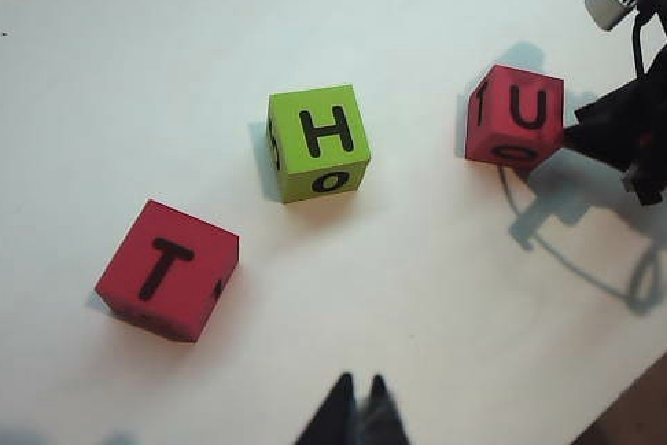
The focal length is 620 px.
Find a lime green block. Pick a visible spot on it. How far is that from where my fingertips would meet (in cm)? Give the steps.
Where the fingertips would meet: pixel (359, 399), depth ≈ 9.5 cm
Lime green block: pixel (319, 147), depth ≈ 35.8 cm
Ahead = object depth − fingertip depth = 35.8 − 9.5 = 26.3 cm
Right of the fingertips ≈ -4.9 cm
Down from the fingertips ≈ -3.9 cm
Total distance = √(ahead² + right² + down²) = √(26.3² + (-4.9)² + (-3.9)²) = 27.0 cm
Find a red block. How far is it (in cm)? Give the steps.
Pixel: (513, 110)
Edges: (469, 109), (562, 126)
Size in pixels = √((562 − 469)² + (126 − 109)²) = 95 px
Actual size ≈ 6.7 cm
Depth = focal length × actual size ÷ size in pixels = 620 × 6.7 ÷ 95 = 43.7 cm
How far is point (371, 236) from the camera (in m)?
0.397
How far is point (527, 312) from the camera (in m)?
0.403
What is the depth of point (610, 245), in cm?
43.9
